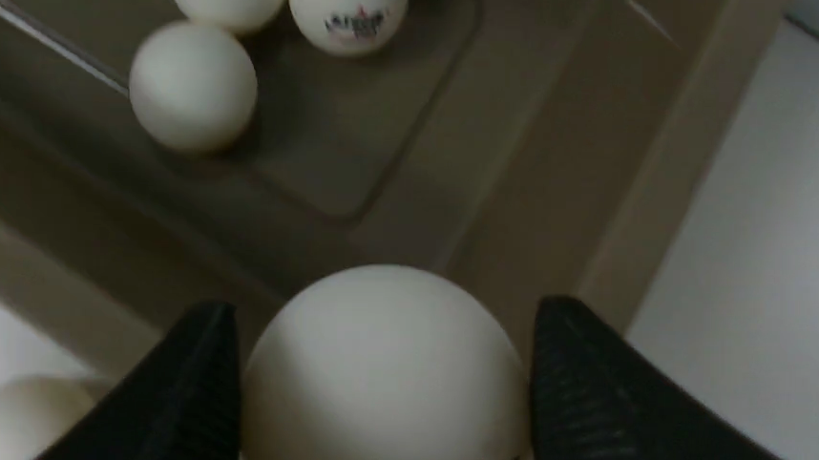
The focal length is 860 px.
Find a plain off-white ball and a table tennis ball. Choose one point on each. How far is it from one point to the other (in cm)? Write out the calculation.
Plain off-white ball: at (190, 73), depth ≈ 25.5 cm
Table tennis ball: at (386, 384), depth ≈ 10.6 cm
Offset across the image ≈ 7.2 cm
Depth offset = 25.5 - 10.6 = 14.9 cm
Total distance = √(offset across the image² + depth offset²) = √(7.2² + 14.9²) = 16.5 cm
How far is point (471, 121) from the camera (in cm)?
29.8
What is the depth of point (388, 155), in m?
0.293
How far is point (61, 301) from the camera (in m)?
0.188
